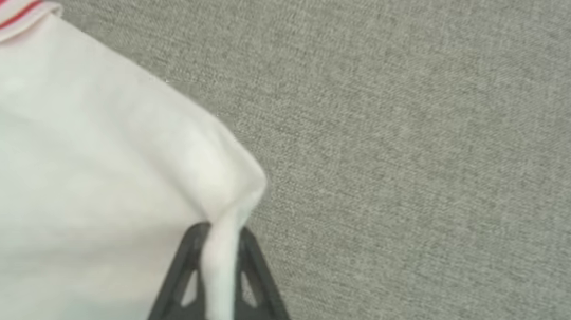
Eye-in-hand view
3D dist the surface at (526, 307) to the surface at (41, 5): 17.3 centimetres
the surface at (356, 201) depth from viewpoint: 16.7 centimetres
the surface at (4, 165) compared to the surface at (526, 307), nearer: The surface at (4, 165)
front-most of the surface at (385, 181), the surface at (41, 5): The surface at (41, 5)
